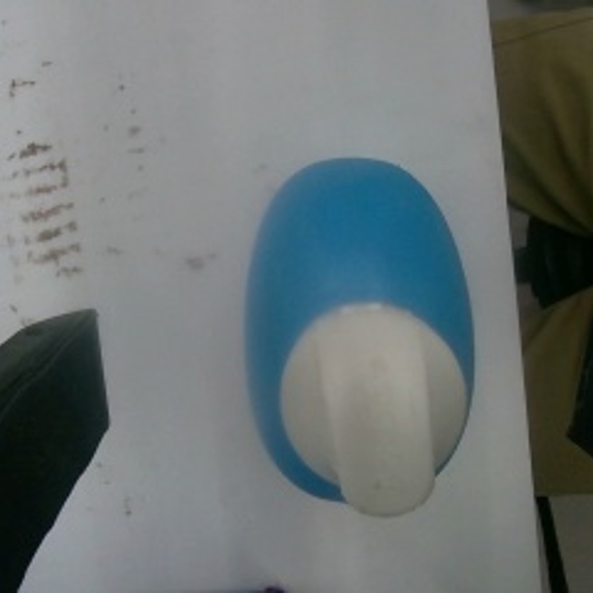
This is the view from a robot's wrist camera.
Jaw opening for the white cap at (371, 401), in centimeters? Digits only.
3.3
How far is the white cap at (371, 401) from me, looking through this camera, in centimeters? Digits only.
8.6
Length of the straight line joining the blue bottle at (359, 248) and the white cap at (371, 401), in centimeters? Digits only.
3.7
